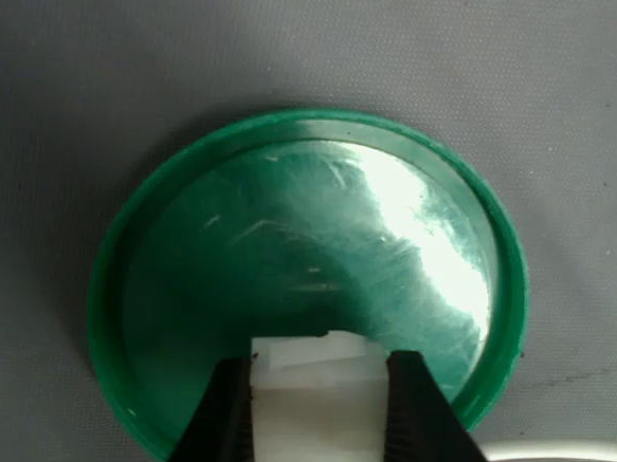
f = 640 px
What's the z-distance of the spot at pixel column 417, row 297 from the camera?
13.6 cm
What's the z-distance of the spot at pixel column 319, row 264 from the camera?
13.2 cm
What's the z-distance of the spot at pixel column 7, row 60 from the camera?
11.7 cm
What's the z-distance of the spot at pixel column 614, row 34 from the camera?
12.2 cm
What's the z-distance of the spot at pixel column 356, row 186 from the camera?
12.7 cm
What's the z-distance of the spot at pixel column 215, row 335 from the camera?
13.6 cm
